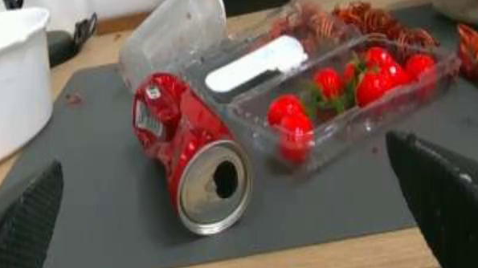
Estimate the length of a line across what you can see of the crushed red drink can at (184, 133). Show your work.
Actual size ≈ 13.2 cm
Endpoints: (154, 74), (232, 224)
Apparent size = √((232 − 154)² + (224 − 74)²) = 169 px
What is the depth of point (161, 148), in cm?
28.3
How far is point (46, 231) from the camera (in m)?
0.108
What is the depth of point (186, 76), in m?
0.432
